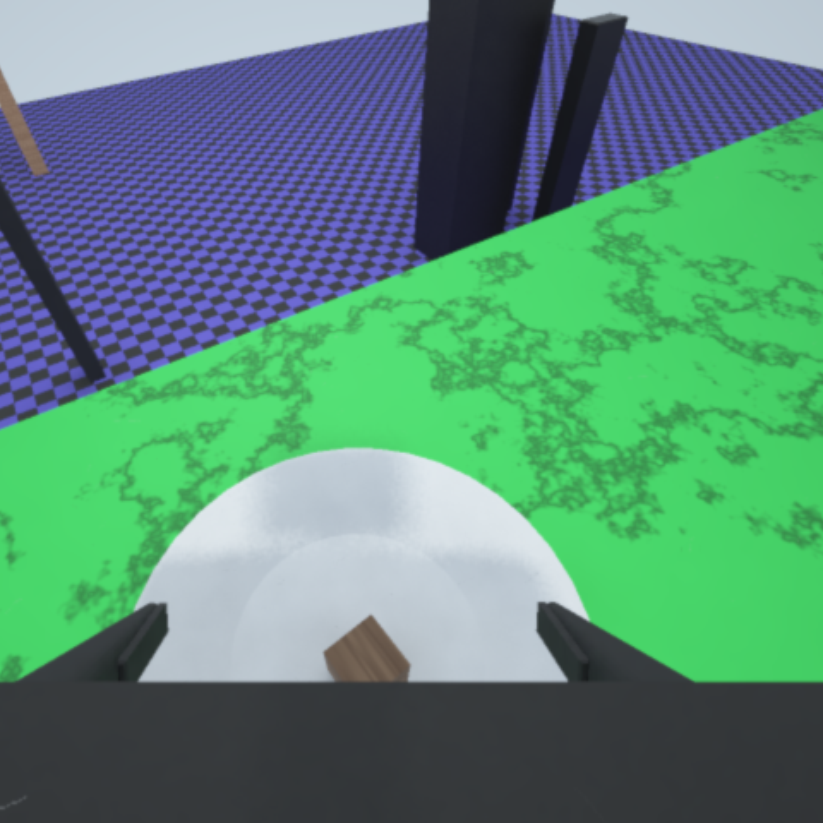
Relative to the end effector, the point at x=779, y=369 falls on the right.
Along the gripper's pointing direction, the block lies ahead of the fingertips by 0.09 m.
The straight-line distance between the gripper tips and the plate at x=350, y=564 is 0.16 m.
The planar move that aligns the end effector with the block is 0.01 m to the right and 0.07 m down.
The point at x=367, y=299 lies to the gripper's right.
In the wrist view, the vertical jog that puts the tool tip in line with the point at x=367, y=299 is 0.10 m up.
